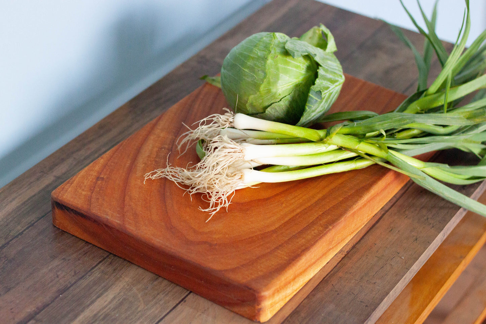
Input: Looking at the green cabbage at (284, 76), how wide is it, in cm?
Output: Looks like 16.0 centimetres.
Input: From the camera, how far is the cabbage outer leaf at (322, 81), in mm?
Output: Looks like 922 millimetres.
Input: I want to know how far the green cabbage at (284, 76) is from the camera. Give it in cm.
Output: The depth is 90.9 centimetres.
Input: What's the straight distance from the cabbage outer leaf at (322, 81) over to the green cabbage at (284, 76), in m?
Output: Somewhere around 0.053 metres.
